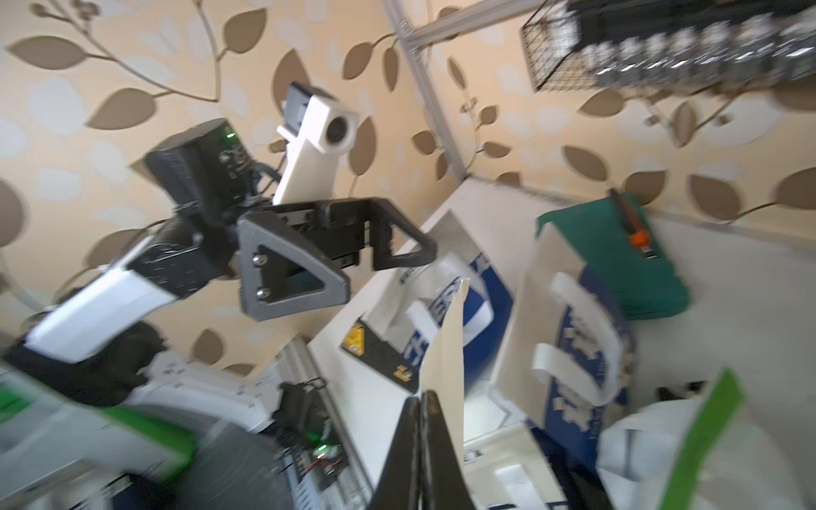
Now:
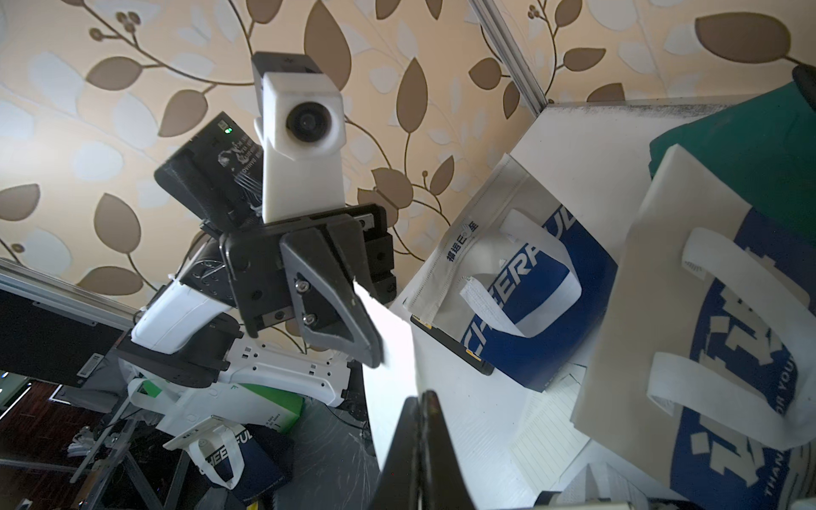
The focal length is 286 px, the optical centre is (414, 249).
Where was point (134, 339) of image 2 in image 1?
[30, 344]
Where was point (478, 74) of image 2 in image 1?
[418, 141]
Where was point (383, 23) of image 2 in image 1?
[348, 82]
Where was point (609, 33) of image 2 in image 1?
[514, 138]
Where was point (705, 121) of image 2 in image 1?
[567, 210]
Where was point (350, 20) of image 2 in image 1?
[318, 73]
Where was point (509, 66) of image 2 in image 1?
[442, 141]
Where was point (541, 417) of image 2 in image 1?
hidden
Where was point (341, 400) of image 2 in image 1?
[268, 423]
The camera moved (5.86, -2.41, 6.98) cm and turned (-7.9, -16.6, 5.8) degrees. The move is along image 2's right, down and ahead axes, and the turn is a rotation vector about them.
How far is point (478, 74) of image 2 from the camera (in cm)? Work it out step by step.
Same point in image 1: (418, 141)
Lens distortion: small, but non-square pixels can throw off triangulation
Depth by eye ≈ 74.0 cm
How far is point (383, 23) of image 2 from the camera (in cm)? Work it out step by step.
Same point in image 1: (348, 82)
Lens distortion: small, but non-square pixels can throw off triangulation
Depth by eye ≈ 62.0 cm
